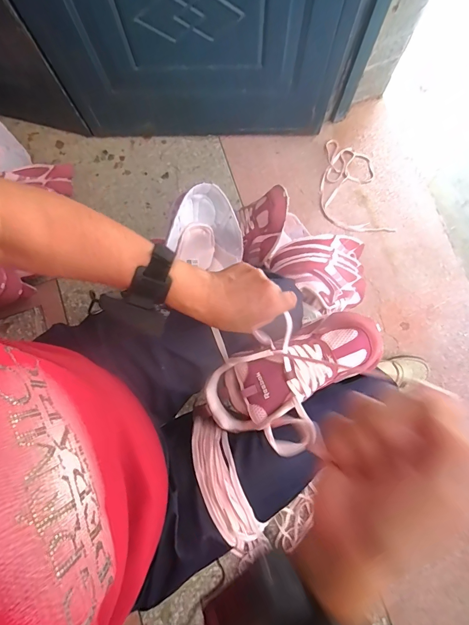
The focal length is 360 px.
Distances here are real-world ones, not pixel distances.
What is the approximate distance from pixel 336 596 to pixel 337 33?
951 millimetres

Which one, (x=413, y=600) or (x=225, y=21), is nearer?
(x=225, y=21)

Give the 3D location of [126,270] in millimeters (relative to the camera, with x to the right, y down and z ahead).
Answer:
(-98, -38, 329)

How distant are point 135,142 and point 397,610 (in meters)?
1.381

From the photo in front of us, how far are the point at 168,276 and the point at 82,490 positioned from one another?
18.7 centimetres

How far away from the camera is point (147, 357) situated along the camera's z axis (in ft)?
1.540

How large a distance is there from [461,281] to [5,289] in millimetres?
1170

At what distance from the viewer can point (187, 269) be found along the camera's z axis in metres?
0.363

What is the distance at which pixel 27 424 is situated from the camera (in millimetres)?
211

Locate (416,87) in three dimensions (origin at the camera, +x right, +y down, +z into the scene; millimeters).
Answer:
(614, -756, 1213)

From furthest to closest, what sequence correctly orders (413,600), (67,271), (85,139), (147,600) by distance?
(85,139) > (413,600) > (147,600) > (67,271)

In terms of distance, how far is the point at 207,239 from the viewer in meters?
0.701

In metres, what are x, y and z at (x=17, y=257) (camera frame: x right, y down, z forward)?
(-0.179, -0.045, 0.298)

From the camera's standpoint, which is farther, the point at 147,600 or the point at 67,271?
the point at 147,600

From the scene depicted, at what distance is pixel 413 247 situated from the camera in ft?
3.307

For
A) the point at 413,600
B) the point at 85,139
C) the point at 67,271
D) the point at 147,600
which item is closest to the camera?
the point at 67,271

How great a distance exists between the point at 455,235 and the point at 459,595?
931 mm

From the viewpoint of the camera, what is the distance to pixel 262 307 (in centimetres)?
37.9

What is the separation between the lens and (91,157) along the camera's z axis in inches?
40.82

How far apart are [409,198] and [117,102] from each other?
835 millimetres

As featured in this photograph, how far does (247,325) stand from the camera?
391 mm

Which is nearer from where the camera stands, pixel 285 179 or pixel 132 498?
pixel 132 498

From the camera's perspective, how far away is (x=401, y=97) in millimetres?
1170
